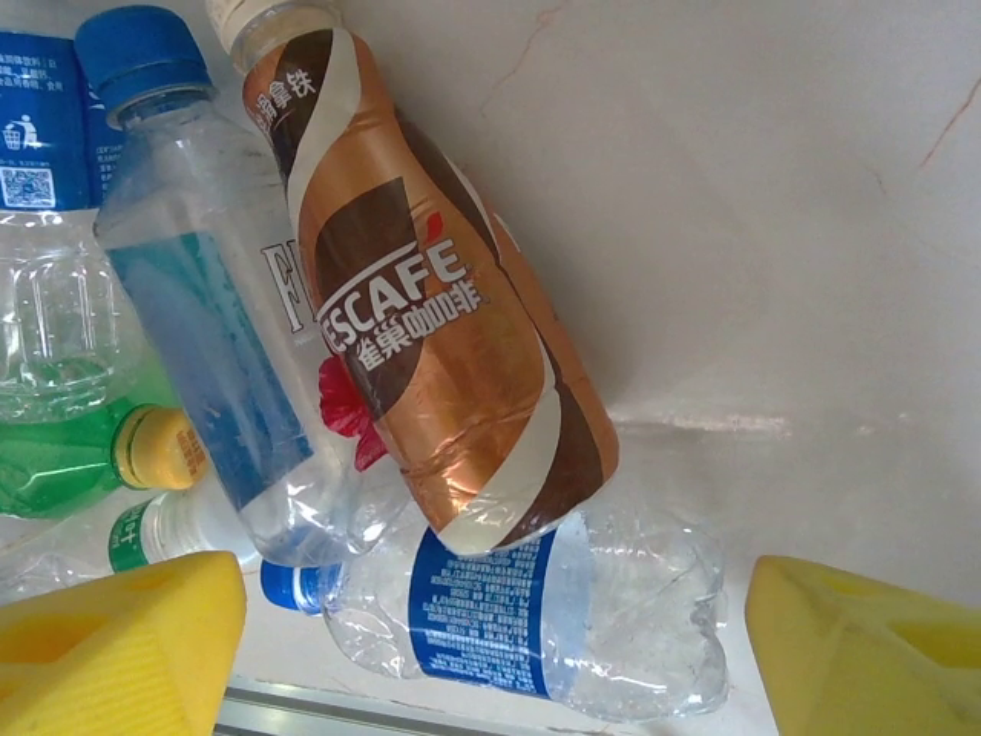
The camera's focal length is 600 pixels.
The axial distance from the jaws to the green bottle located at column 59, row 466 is 106 mm.
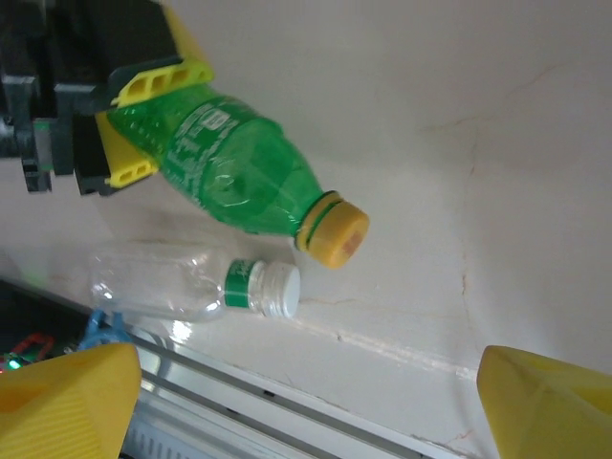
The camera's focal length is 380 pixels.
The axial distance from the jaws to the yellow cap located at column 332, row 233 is 82 mm.
